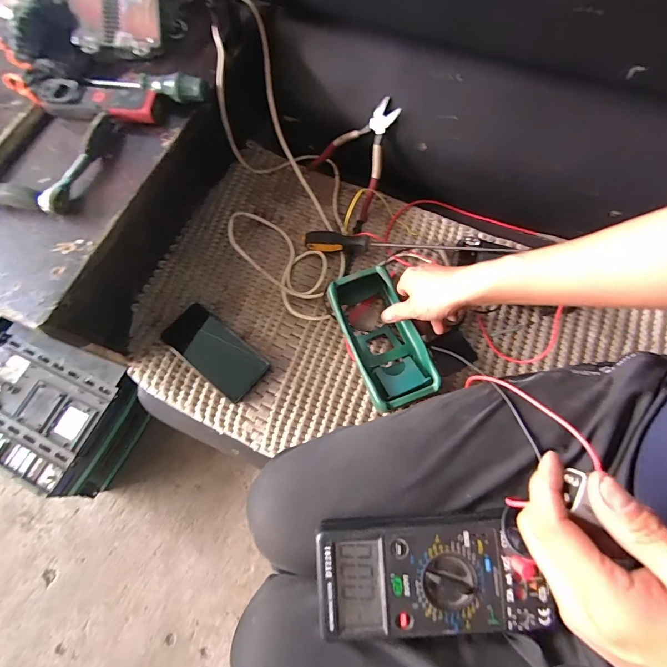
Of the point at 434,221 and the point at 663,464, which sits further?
the point at 434,221

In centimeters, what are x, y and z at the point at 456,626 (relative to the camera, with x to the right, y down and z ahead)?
(9.9, 23.6, 29.4)

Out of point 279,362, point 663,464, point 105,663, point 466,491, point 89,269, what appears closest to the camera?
point 663,464

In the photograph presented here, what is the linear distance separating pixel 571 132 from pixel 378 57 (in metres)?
0.295

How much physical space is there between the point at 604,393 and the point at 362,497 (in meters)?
0.261

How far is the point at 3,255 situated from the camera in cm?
44.2

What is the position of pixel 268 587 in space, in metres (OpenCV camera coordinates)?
(-0.066, 0.255, 0.366)

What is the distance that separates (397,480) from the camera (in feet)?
1.103

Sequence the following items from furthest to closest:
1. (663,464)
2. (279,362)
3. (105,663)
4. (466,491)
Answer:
1. (105,663)
2. (279,362)
3. (466,491)
4. (663,464)

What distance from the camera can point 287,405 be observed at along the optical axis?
1.750ft

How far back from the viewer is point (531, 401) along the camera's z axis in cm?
34.7

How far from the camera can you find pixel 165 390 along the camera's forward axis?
55.1 cm

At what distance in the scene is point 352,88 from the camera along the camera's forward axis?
570 millimetres

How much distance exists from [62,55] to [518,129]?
0.643 m

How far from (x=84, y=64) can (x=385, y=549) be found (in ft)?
2.356

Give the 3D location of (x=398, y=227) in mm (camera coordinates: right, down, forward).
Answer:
(113, -183, 631)

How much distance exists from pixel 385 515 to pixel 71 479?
2.306ft

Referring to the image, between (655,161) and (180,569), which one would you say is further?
(180,569)

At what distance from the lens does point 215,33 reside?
52.2 cm

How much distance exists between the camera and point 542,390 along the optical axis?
37.3 cm

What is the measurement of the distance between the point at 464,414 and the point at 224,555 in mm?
694

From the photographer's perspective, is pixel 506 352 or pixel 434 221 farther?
pixel 434 221

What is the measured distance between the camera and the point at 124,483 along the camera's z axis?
85.7cm
